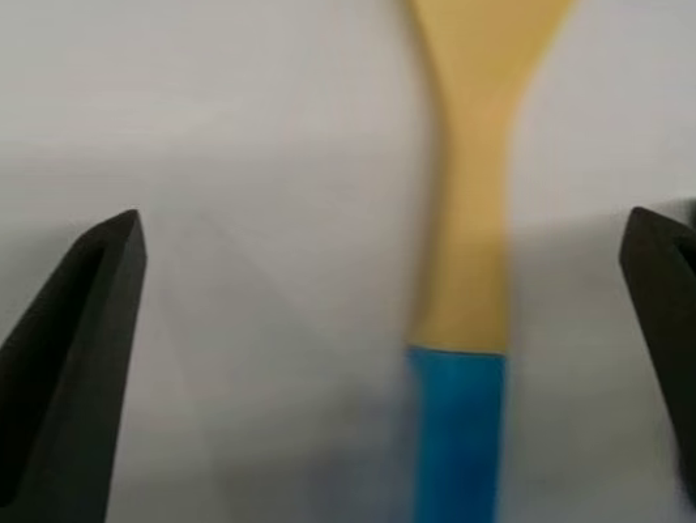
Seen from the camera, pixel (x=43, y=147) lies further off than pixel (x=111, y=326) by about 3 cm.
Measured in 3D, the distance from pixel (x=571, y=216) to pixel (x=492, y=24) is 4 cm.
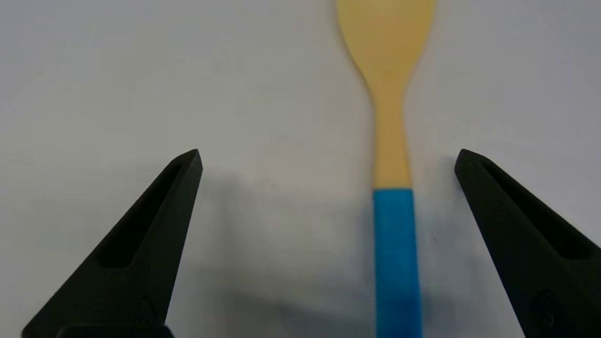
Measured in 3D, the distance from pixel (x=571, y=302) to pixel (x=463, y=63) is 11 cm.
